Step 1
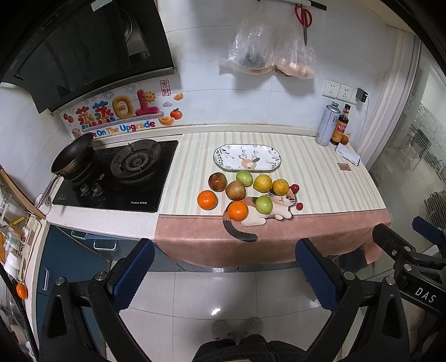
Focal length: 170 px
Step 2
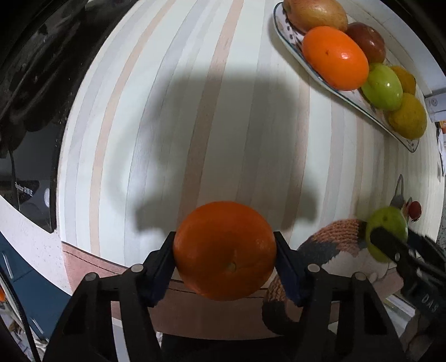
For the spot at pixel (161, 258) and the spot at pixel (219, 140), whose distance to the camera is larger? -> The spot at pixel (219, 140)
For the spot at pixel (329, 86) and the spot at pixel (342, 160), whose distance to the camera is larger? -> The spot at pixel (342, 160)
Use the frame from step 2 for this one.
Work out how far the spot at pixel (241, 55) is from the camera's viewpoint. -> 12.1 cm
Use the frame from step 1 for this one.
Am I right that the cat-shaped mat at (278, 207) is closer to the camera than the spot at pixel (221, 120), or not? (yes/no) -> Yes
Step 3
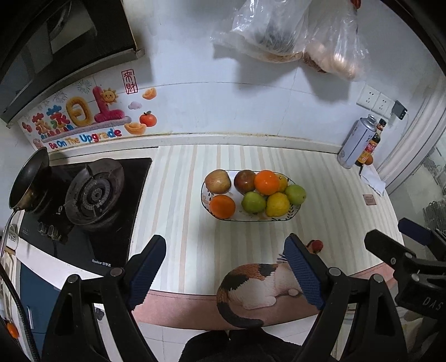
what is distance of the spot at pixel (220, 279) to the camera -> 35.9 cm
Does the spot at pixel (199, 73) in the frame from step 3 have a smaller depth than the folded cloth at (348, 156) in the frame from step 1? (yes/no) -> Yes
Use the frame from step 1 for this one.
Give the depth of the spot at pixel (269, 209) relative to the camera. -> 53.3 cm
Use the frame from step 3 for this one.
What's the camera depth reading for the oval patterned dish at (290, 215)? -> 43.1 cm
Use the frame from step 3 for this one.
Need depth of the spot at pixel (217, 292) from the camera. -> 34.1 cm
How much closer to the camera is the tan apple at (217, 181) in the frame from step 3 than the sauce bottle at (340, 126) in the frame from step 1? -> 27.2 cm
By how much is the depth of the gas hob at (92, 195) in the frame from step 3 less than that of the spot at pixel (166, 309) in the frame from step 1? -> 52.2 cm
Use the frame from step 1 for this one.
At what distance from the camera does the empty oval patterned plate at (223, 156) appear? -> 72.0 cm
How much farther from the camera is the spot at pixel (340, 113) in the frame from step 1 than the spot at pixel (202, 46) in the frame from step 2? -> 51.3 cm
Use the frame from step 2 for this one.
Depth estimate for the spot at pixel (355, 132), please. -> 13.6 cm
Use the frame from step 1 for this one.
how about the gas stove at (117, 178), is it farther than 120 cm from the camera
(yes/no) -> No
